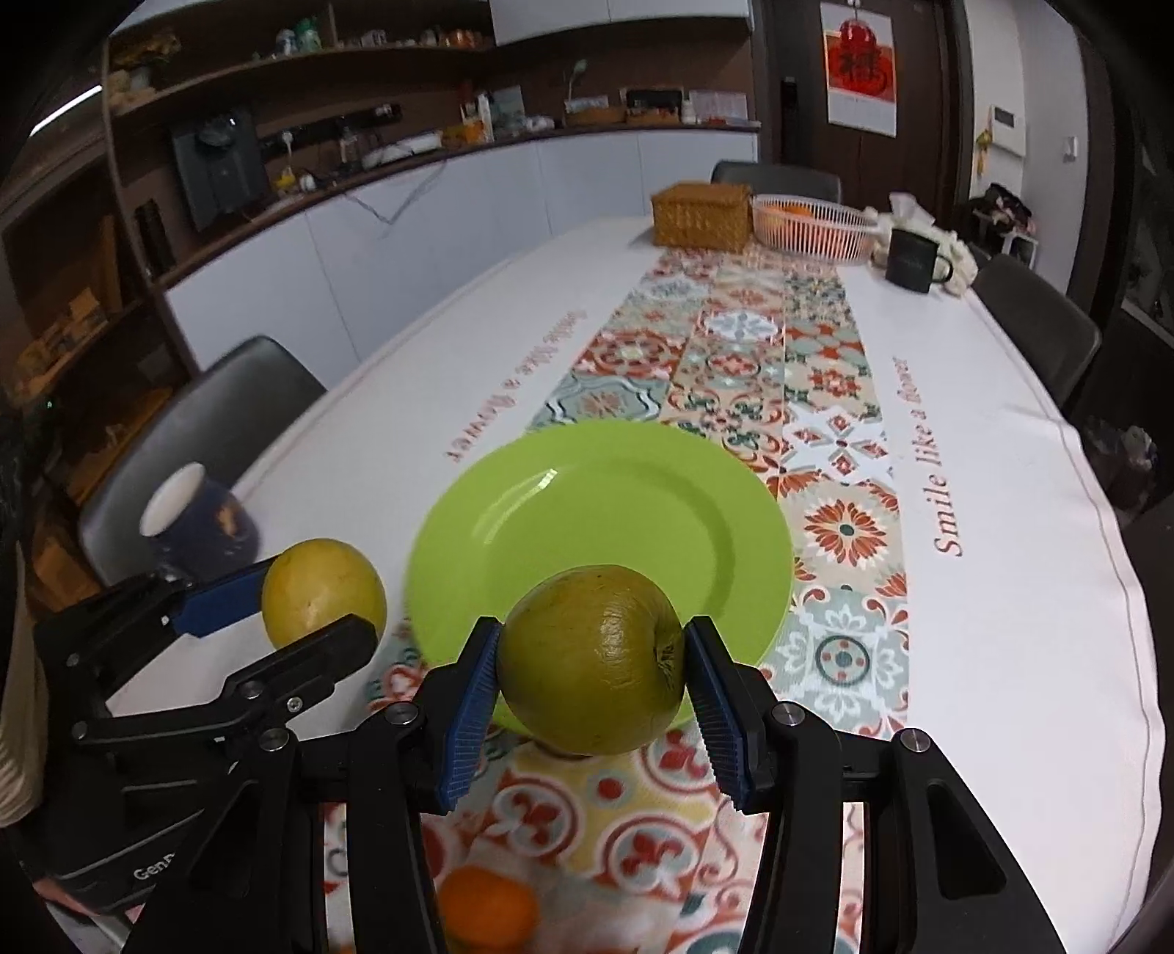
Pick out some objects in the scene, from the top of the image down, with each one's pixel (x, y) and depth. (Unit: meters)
- black chair: [762, 178]; 0.902 m
- woven brown basket: [686, 214]; 0.628 m
- white plastic basket: [807, 227]; 0.593 m
- black mug: [912, 257]; 0.501 m
- patterned table runner: [757, 354]; 0.410 m
- green plate: [670, 505]; 0.280 m

